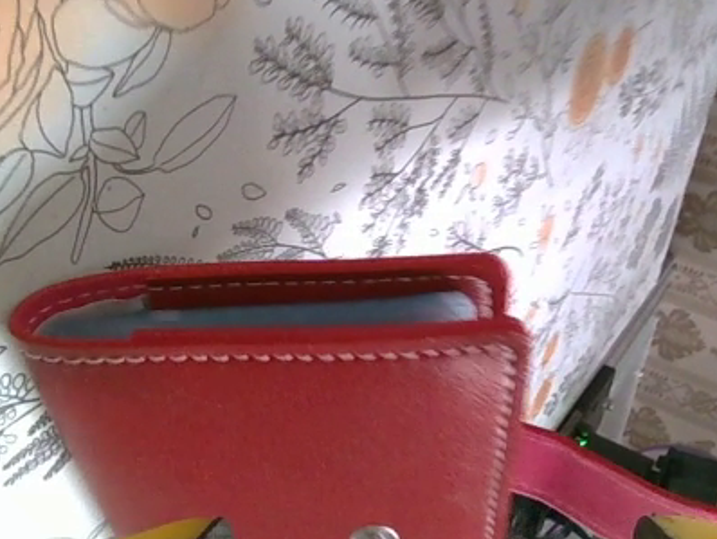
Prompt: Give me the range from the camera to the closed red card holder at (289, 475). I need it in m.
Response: From the lens, the closed red card holder at (289, 475) is about 0.120 metres away.

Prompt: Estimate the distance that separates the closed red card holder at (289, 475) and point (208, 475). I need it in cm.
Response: The closed red card holder at (289, 475) and point (208, 475) are 1.4 centimetres apart.

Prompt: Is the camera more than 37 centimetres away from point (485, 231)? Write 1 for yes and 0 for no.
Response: 0

